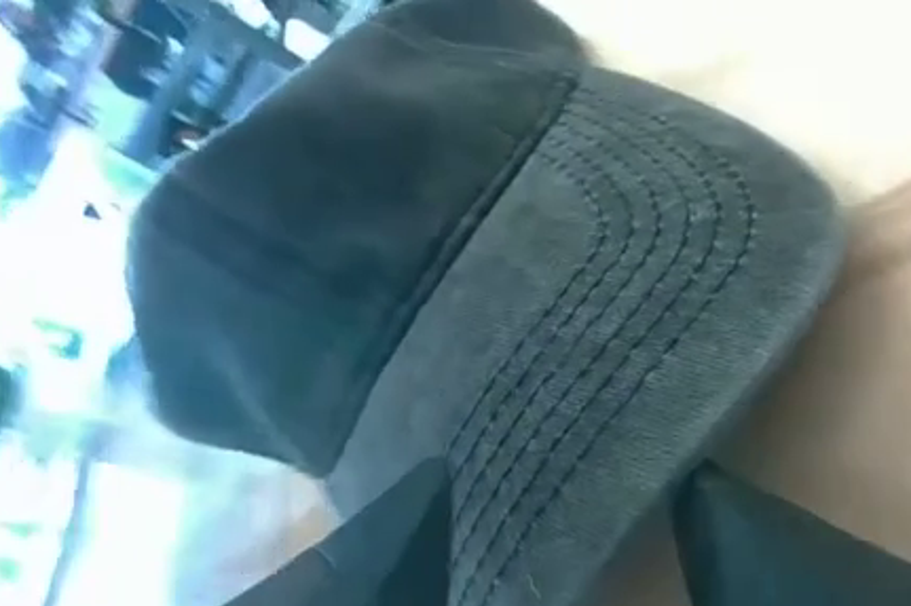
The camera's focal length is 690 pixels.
What's the depth of the brim near (575, 526) in this frame? Answer: approx. 11.9 centimeters
Is the brim near (575, 526) on the gripper's line, within 2 centimeters? Answer: yes
